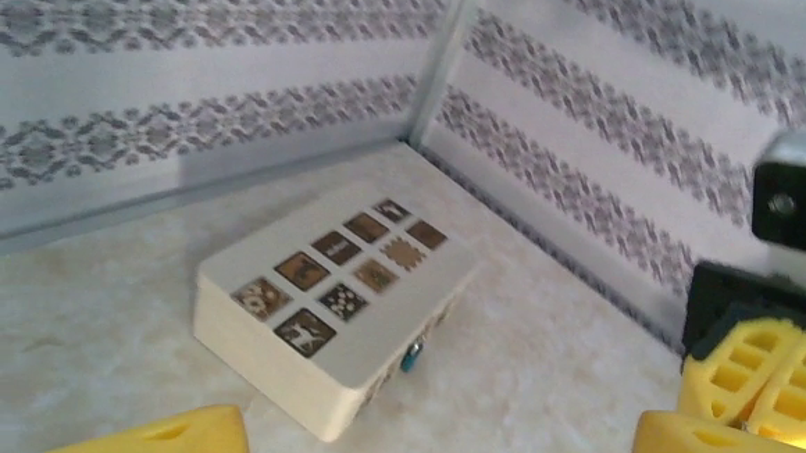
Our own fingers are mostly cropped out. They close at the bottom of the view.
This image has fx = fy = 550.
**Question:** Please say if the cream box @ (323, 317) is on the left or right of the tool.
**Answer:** left

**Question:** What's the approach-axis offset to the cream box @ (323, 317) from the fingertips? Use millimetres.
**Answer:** around 320 mm

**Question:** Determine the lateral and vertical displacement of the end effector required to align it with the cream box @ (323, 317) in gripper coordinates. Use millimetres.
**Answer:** 99 mm to the left, 195 mm down

